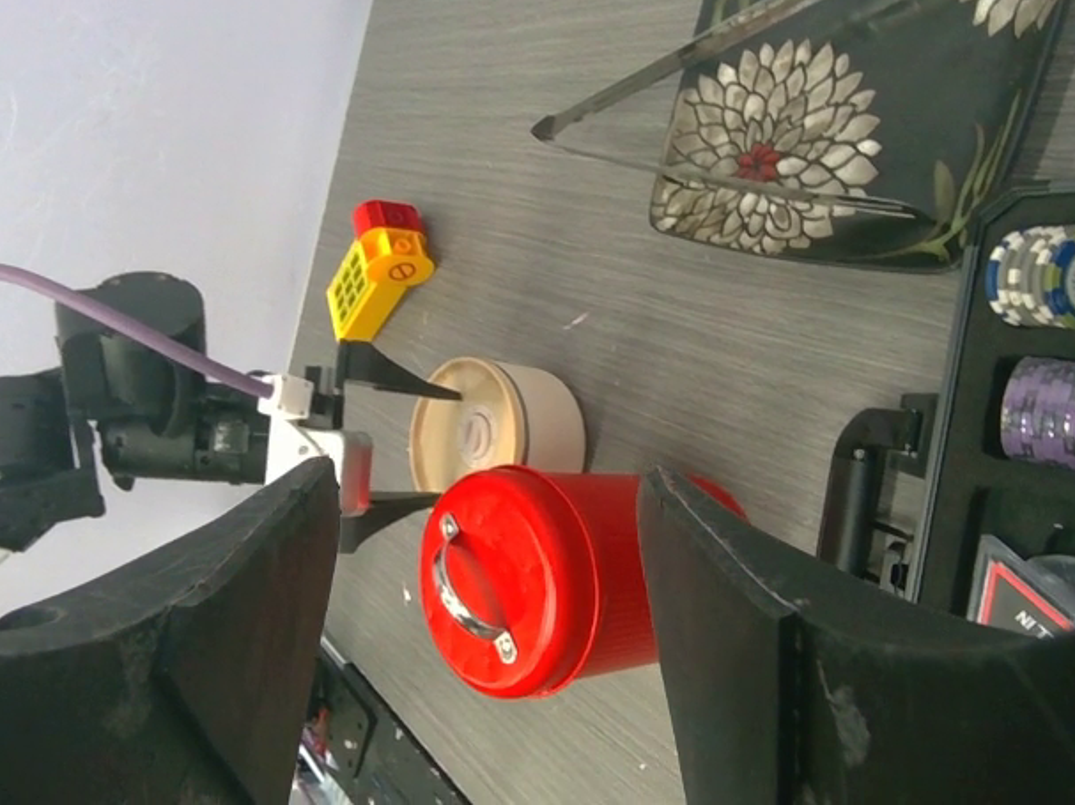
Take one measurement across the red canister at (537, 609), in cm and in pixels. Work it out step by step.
Actual size: about 10.1 cm
Endpoints: (522, 467), (546, 694)
Apparent size = sqrt((546 - 522)^2 + (694 - 467)^2) = 228 px
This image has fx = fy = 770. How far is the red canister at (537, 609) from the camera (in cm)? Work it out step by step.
Depth = focal length * actual size / apparent size = 770 * 10.1 / 228 = 34.1 cm
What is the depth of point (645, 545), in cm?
14.4
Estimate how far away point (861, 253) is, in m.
0.378
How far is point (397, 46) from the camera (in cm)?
77.4
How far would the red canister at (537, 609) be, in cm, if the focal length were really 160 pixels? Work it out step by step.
Depth = focal length * actual size / apparent size = 160 * 10.1 / 228 = 7.1 cm
